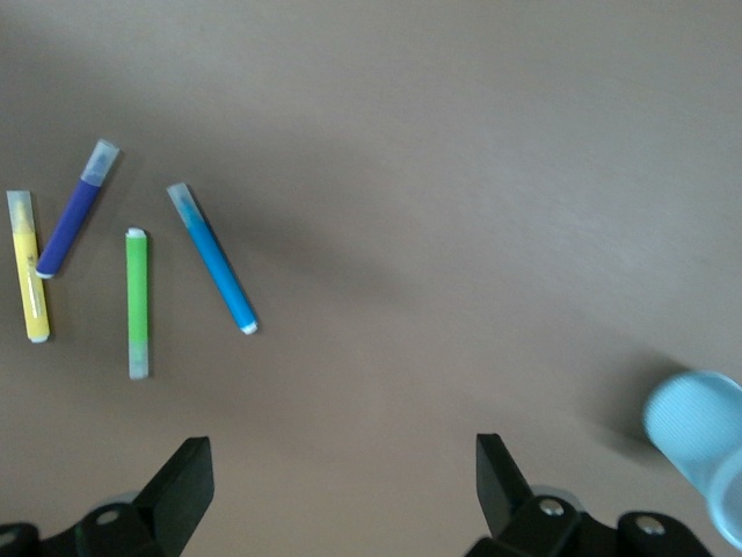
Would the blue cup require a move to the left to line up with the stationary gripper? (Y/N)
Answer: Y
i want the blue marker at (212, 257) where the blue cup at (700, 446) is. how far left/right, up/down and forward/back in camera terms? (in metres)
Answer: Right 0.354 metres / down 0.132 metres / back 0.057 metres
